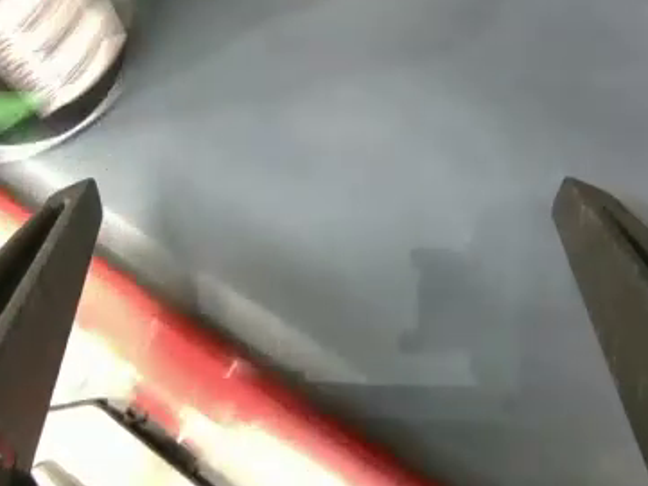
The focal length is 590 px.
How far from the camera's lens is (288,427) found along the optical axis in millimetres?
132

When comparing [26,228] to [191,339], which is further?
[191,339]

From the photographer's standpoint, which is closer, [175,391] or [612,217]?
[612,217]

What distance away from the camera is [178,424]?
0.140 m

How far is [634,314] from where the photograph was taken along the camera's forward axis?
99 mm

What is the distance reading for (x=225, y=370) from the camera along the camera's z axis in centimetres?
13.7

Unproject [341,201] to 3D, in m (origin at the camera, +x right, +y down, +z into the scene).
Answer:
(0.004, -0.010, 0.150)

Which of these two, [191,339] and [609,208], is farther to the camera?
[191,339]

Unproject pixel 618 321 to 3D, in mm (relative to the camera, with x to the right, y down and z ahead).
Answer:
(49, 13, 104)

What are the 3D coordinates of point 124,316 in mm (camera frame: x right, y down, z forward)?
(-48, 18, 140)

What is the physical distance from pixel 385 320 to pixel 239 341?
0.034 m

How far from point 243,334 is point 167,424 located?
0.029 m

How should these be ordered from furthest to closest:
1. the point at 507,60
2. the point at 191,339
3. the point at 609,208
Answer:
the point at 507,60 → the point at 191,339 → the point at 609,208

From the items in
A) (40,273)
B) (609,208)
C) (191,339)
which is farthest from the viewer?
(191,339)

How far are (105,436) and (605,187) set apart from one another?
0.456 ft

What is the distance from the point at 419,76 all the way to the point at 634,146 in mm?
57

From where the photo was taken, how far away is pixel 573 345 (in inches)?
5.50

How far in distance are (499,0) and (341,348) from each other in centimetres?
11.0

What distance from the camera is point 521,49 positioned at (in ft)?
0.545

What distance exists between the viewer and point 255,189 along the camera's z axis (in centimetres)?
15.0

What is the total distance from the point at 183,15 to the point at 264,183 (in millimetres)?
59

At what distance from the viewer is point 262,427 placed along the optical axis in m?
0.133

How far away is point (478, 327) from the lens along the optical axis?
0.460 feet
